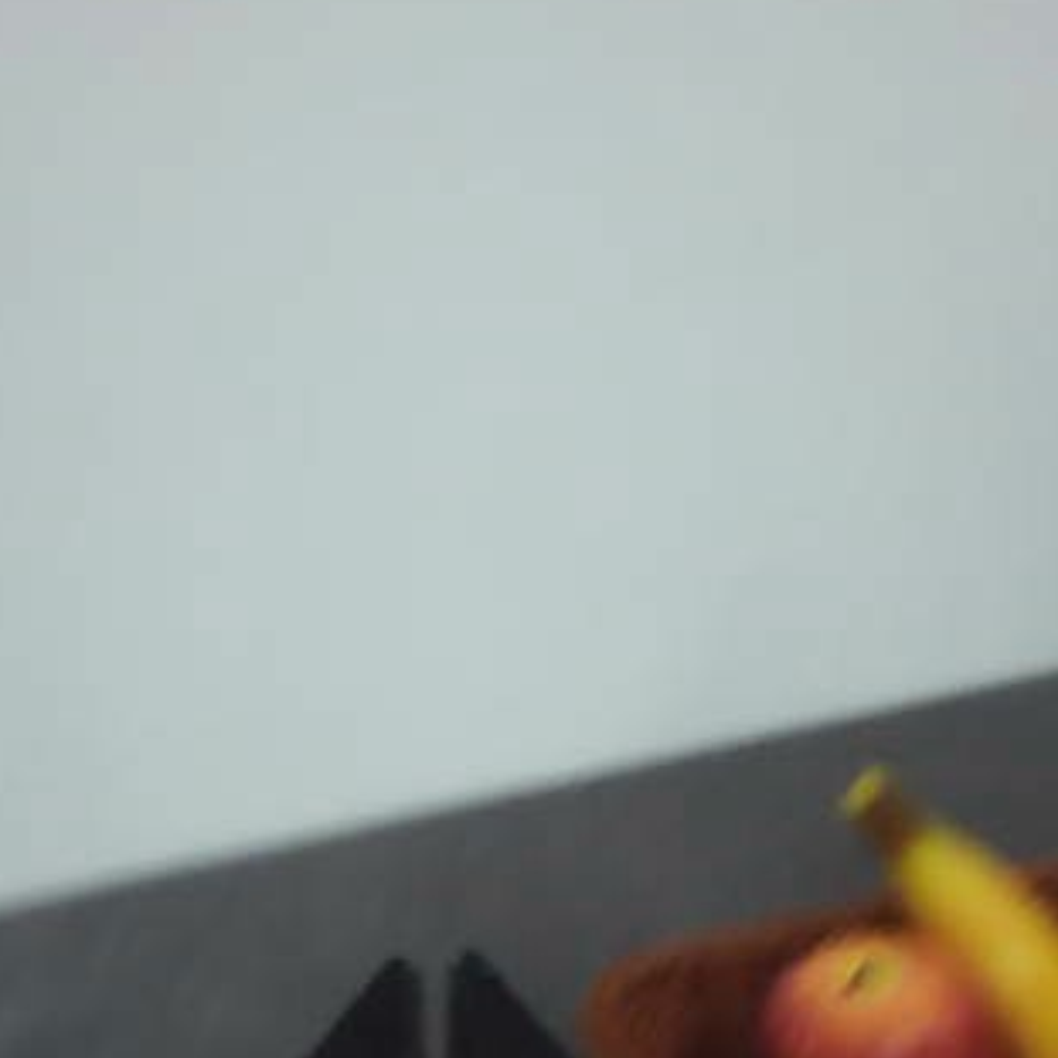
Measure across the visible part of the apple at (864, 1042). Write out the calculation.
Real size ≈ 6.3 cm
Opposite edges: (765, 1053), (995, 1029)
Apparent size = √((995 − 765)² + (1053 − 1029)²) = 231 px
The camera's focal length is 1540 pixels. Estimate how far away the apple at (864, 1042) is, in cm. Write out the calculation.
Distance = focal length × real size / apparent size = 1540 × 6.3 / 231 = 42.0 cm
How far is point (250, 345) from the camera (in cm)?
70.9
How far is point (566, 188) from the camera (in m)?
0.707
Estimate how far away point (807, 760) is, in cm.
76.8
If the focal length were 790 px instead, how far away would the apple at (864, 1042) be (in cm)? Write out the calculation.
Distance = focal length × real size / apparent size = 790 × 6.3 / 231 = 21.5 cm
